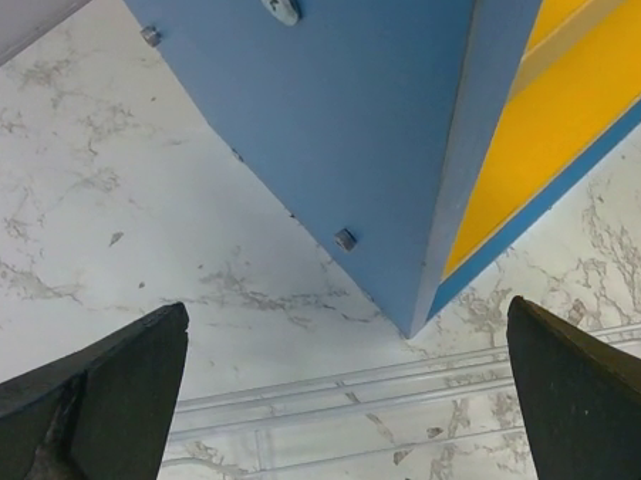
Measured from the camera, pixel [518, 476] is 12.0 inches away.
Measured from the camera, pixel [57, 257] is 14.8 inches away.
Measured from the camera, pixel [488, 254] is 13.1 inches away.
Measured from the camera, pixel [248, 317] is 13.7 inches away.
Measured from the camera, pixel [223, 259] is 14.2 inches away.
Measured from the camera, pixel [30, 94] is 16.3 inches away.
